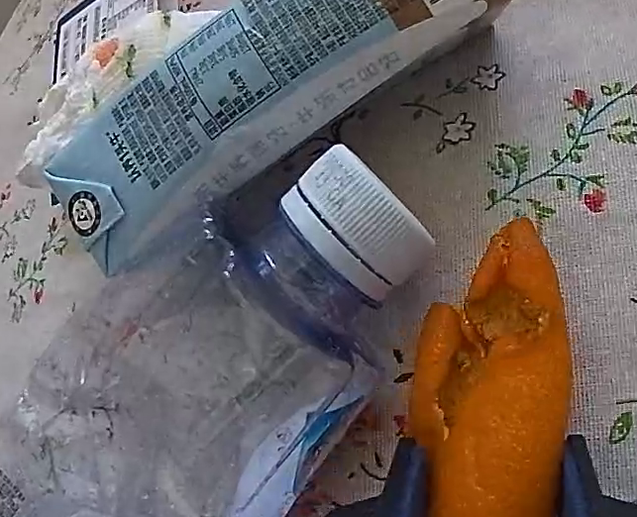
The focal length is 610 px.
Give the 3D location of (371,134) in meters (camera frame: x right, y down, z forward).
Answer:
(0.014, -0.035, 0.172)

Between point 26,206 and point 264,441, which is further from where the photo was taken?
point 26,206

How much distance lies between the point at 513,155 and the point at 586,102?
24mm

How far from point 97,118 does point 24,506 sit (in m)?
0.105

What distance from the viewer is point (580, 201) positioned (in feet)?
0.442

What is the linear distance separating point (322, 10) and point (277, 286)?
0.060m

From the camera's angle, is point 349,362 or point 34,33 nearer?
point 349,362

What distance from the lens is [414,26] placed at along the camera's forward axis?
0.415ft

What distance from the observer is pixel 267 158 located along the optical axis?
142mm

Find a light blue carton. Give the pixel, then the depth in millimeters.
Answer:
(266, 70), 132 millimeters

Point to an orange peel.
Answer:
[494, 407]

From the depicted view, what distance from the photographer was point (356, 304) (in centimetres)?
12.7

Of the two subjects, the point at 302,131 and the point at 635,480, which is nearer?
the point at 635,480

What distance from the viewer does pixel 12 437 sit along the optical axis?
0.152 meters

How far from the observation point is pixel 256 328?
4.98 inches

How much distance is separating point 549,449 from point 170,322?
0.082 m

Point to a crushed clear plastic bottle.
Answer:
[158,427]

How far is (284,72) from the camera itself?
131 millimetres

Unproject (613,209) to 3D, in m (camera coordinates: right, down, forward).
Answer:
(0.068, -0.012, 0.130)

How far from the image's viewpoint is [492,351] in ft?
0.381
